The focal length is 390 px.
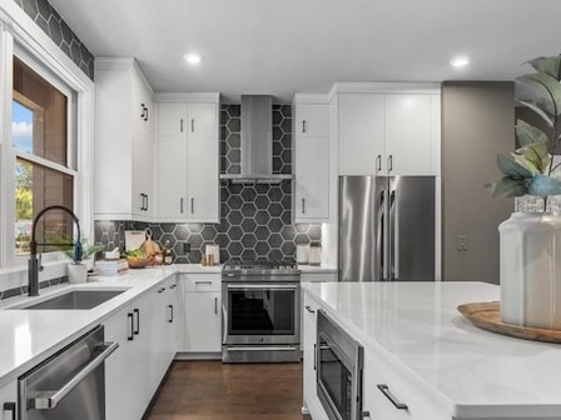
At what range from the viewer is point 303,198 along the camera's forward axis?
162 inches

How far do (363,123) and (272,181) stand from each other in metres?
1.13

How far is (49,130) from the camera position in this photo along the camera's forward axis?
263cm

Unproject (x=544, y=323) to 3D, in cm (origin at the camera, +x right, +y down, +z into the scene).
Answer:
(74, 32, 117)

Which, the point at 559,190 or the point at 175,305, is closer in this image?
the point at 559,190

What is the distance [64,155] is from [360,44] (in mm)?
2404

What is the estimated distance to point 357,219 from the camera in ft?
12.5

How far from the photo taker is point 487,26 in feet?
9.38

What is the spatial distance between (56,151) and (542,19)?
11.4ft

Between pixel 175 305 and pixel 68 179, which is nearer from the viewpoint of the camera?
pixel 68 179

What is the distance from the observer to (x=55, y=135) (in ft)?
9.02

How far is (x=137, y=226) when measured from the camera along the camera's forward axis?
408 centimetres

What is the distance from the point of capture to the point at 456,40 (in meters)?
3.04

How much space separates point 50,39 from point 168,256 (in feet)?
7.46

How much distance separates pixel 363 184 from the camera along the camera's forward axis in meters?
3.85

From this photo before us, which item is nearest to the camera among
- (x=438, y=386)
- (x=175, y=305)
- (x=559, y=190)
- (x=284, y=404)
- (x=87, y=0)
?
(x=438, y=386)

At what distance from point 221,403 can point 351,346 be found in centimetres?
174

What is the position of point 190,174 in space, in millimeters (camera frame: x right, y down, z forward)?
(-940, -368, 4035)

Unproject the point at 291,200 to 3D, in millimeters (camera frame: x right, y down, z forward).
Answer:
(105, -101, 4451)

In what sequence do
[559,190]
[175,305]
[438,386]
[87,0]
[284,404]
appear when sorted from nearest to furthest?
1. [438,386]
2. [559,190]
3. [87,0]
4. [284,404]
5. [175,305]

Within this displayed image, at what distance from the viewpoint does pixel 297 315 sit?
374cm

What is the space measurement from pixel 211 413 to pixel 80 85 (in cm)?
259
